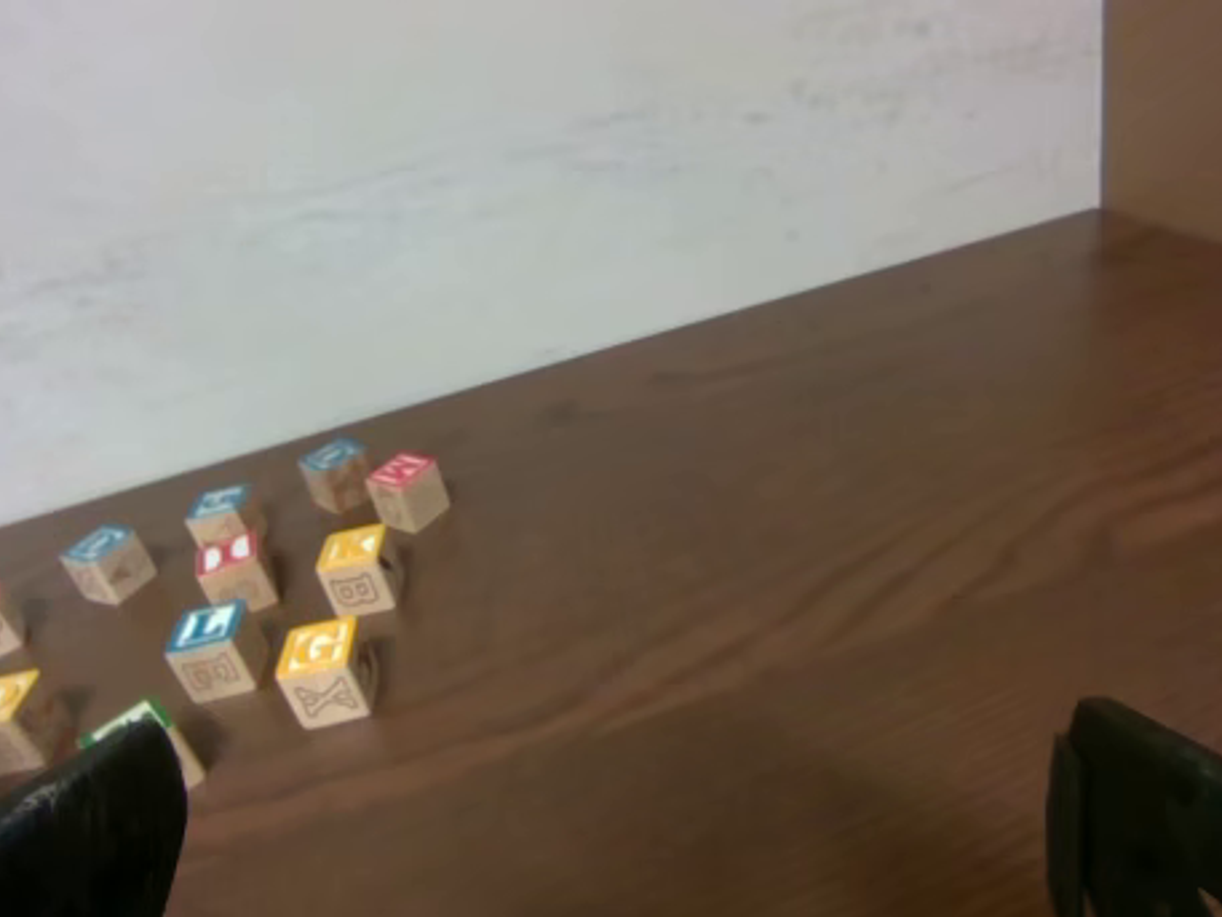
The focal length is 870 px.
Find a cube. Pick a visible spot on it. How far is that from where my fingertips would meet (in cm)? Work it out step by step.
Where the fingertips would meet: at (599, 796), depth ≈ 9.5 cm
Cube: at (215, 650), depth ≈ 37.0 cm
Ahead = object depth - fingertip depth = 37.0 - 9.5 = 27.5 cm
Right of the fingertips ≈ -16.5 cm
Down from the fingertips ≈ 3.9 cm
Distance = √(ahead² + right² + down²) = √(27.5² + (-16.5)² + 3.9²) = 32.3 cm
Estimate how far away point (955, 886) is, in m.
0.25
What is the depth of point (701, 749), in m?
0.31
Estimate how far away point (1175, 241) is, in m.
0.60
